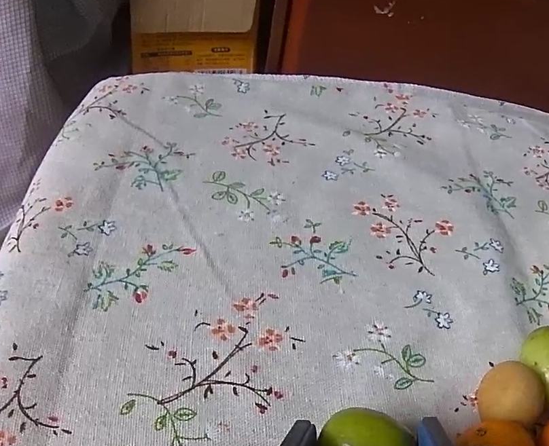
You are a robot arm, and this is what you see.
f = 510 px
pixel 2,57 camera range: 38 centimeters
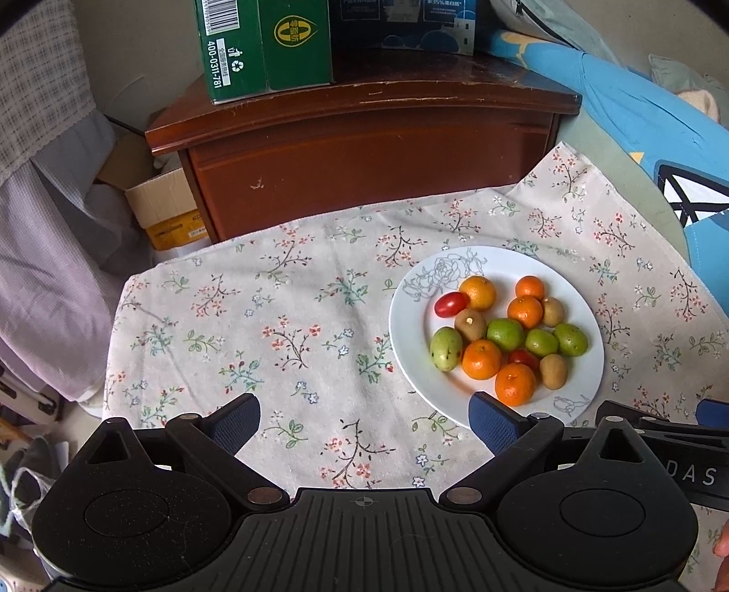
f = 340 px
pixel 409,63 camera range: 32 centimeters
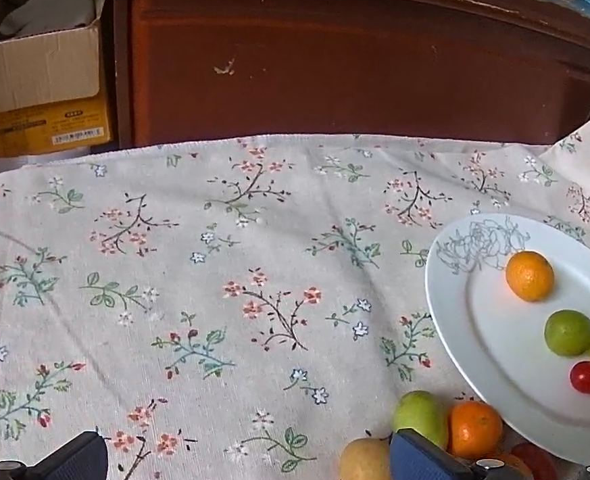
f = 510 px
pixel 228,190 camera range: 34 centimeters
